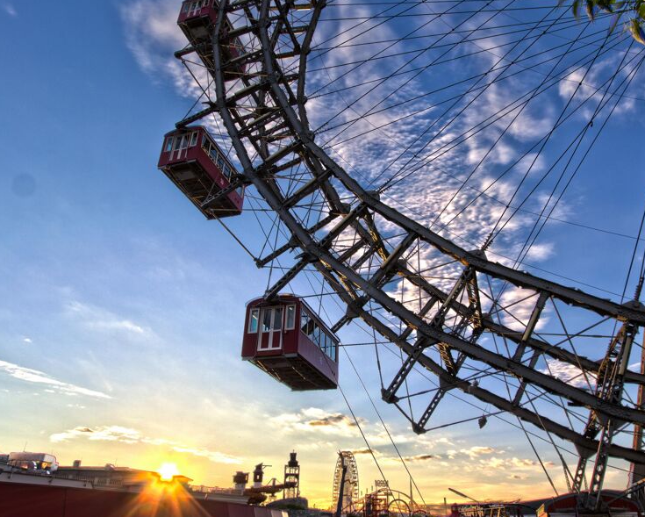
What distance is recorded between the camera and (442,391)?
1361 centimetres

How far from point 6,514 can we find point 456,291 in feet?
34.6

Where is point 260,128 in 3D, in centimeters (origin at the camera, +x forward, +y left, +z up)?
(1787, 226, 474)

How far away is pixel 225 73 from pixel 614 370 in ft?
53.6

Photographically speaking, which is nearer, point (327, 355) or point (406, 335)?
point (406, 335)

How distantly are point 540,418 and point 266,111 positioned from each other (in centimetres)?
1292

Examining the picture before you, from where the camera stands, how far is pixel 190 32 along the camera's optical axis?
820 inches

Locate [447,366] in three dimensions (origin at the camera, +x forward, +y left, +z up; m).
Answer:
(14.31, -3.67, -3.14)

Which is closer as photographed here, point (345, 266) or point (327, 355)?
point (345, 266)

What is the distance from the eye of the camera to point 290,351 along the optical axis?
17167 millimetres

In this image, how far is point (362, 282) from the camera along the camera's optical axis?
1425 cm

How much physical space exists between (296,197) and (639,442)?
13.9 meters

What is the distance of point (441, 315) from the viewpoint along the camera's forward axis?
13.3m

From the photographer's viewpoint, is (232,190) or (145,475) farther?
(145,475)

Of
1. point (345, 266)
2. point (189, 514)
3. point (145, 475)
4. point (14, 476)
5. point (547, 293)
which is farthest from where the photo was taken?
point (145, 475)

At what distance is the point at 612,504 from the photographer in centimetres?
1304

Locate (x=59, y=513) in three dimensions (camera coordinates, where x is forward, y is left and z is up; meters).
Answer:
(7.27, 3.86, -3.73)

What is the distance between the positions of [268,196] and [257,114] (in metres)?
3.39

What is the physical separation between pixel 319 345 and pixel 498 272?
867 centimetres

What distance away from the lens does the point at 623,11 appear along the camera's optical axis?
4889 millimetres

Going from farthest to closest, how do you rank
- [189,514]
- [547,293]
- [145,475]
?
[145,475], [547,293], [189,514]

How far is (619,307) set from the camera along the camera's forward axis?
1165cm

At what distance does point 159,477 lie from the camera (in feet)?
73.8
